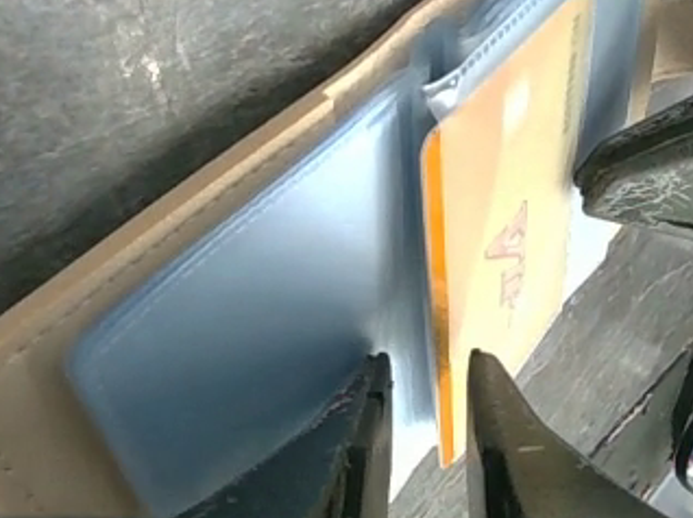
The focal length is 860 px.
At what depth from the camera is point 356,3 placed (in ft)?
0.38

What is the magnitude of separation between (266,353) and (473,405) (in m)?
0.03

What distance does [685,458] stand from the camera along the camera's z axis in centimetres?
42.9

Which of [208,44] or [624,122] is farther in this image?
[624,122]

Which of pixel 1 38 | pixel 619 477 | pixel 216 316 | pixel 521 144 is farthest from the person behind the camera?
pixel 619 477

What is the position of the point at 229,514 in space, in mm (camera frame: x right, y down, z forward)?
(-11, 24, 80)

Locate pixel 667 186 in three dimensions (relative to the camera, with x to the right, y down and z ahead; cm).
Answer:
(6.4, -1.5, 16.4)

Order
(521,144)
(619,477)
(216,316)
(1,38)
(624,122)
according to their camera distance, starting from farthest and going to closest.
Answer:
(619,477) → (624,122) → (521,144) → (216,316) → (1,38)

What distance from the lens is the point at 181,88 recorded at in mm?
99

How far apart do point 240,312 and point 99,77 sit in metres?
0.04

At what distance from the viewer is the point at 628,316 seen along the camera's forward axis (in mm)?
288

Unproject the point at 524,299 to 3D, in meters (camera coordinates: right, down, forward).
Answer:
(0.037, 0.008, 0.176)

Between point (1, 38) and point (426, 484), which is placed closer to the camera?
point (1, 38)

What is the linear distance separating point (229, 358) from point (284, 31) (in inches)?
1.66

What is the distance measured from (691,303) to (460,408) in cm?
22.9

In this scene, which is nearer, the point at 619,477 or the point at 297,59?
the point at 297,59

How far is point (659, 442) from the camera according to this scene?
1.360ft

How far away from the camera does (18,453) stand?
95 millimetres

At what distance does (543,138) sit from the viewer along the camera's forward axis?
15.2 centimetres

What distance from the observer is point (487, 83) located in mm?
127

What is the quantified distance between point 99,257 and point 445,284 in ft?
0.20

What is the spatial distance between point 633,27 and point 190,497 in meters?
0.13

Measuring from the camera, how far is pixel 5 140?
86mm
